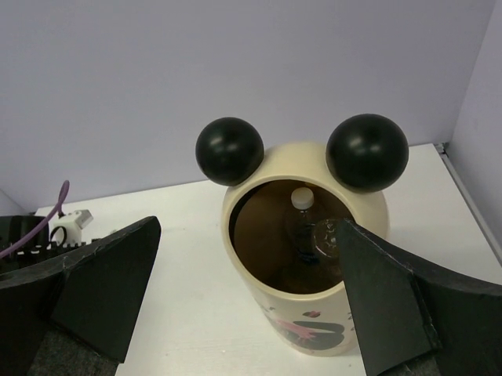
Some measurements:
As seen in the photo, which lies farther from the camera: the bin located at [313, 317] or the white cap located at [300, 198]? the white cap
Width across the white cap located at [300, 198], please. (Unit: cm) ~3.0 centimeters
